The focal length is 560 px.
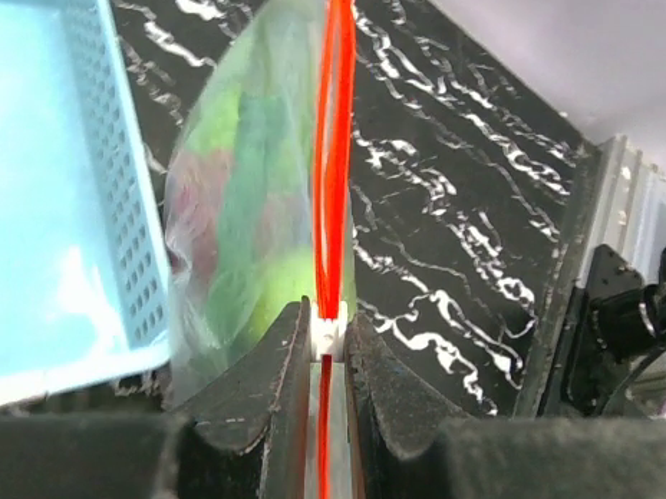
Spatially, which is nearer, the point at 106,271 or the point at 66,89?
the point at 106,271

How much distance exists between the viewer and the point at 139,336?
0.313m

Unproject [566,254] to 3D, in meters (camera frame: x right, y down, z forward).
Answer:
(0.243, 0.005, 0.585)

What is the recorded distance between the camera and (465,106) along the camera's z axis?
0.593 m

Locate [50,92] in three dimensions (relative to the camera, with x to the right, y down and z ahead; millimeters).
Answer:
(-192, -107, 381)

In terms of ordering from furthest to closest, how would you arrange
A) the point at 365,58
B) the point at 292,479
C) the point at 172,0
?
1. the point at 365,58
2. the point at 172,0
3. the point at 292,479

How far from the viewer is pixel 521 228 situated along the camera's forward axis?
563 millimetres

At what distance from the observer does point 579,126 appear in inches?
27.44

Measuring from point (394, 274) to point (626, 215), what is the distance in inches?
14.29

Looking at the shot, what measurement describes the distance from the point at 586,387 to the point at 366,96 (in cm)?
33.7

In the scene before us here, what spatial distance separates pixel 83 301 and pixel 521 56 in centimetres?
56.6

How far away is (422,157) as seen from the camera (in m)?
0.533

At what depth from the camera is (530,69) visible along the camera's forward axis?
674 millimetres

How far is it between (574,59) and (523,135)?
0.134 meters

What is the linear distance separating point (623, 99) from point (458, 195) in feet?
0.995

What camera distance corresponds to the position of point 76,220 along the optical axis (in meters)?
0.358

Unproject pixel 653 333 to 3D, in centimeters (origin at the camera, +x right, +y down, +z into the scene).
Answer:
(28.2, 7.4, 48.9)

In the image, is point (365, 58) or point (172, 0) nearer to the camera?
point (172, 0)

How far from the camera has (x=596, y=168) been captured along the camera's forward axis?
0.684 meters

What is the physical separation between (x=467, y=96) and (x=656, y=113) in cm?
25.9

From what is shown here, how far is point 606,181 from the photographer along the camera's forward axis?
671 mm

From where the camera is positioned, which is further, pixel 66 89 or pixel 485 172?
pixel 485 172

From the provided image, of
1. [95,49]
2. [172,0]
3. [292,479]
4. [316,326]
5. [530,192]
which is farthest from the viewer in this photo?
[530,192]
